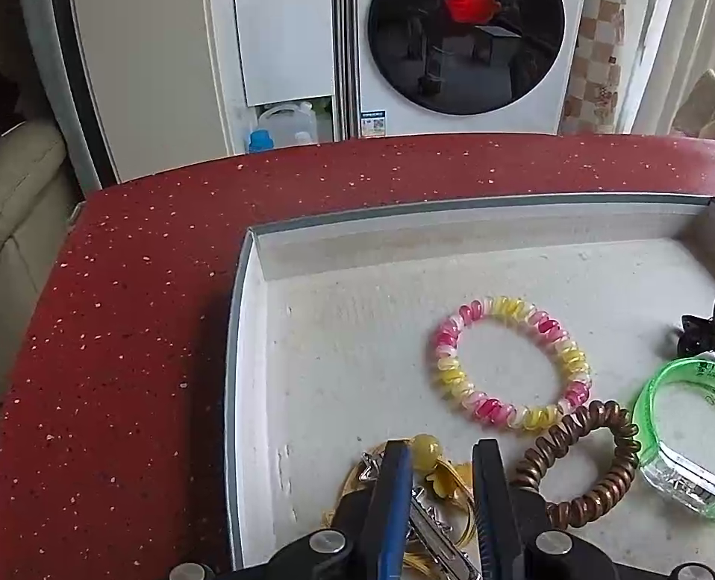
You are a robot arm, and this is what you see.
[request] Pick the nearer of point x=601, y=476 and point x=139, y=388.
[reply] Point x=601, y=476.
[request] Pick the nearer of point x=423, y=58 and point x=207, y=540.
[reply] Point x=207, y=540.
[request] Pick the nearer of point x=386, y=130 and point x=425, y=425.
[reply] Point x=425, y=425.
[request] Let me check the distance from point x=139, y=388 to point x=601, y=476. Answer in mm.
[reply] Approx. 212mm.
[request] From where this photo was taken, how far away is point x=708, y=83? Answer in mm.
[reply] Approx. 655mm.
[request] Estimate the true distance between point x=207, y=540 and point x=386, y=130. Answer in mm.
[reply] Approx. 1147mm.
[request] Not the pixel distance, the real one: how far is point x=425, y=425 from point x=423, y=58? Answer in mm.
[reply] Approx. 1069mm.
